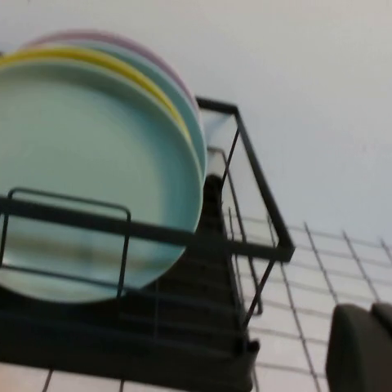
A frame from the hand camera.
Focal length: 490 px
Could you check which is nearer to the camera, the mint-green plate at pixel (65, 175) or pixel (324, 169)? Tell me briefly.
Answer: The mint-green plate at pixel (65, 175), I think.
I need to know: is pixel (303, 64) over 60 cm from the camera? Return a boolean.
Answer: false
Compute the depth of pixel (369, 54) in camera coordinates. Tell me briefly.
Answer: Around 45.7 cm.
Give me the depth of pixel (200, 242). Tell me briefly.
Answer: 27.1 cm.
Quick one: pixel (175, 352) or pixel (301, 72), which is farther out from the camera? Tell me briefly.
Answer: That would be pixel (301, 72).
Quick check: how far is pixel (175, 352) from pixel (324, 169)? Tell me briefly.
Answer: About 27.3 cm.
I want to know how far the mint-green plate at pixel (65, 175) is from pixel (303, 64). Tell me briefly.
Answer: Just about 25.5 cm.
